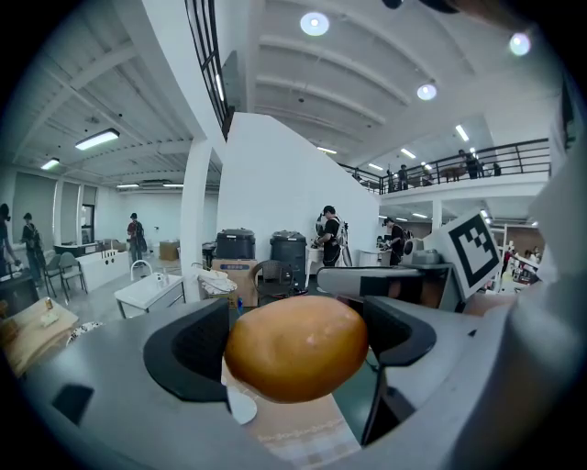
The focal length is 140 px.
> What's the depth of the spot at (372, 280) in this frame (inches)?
It's 5 in away.
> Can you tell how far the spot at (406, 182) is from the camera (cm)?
Looks like 441 cm.
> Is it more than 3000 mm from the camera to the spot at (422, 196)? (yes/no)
Yes.
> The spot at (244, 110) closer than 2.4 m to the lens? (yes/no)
No.
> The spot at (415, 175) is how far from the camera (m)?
Approximately 4.15 m.
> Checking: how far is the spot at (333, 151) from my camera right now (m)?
Estimated at 7.14 m.
